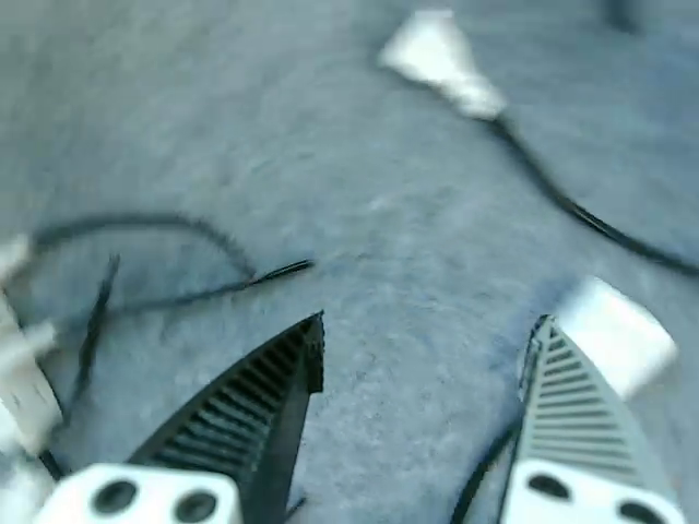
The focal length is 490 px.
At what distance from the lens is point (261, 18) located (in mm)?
225

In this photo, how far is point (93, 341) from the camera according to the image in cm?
25.6

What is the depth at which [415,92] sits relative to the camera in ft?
0.694

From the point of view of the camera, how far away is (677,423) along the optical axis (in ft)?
0.632

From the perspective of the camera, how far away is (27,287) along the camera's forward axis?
0.261 meters

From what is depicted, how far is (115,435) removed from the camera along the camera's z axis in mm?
255

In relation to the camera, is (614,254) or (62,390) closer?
(614,254)

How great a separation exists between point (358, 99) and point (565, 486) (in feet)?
0.587

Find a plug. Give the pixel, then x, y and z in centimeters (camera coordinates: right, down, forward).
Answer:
(437,55), at (3.8, -8.5, 20.9)

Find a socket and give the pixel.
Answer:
(617, 333)

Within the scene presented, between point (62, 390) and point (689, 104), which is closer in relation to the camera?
point (689, 104)

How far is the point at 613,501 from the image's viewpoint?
0.237ft

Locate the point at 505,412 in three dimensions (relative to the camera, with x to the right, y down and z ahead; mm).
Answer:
(66, 65, 208)

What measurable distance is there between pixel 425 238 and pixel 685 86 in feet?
0.372

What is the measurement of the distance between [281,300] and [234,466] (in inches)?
5.84

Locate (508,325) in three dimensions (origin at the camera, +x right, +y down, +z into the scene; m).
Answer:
(0.067, 0.028, 0.207)

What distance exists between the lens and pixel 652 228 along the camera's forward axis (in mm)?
192

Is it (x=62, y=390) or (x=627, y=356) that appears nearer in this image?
(x=627, y=356)

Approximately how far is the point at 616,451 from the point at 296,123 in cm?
18.3
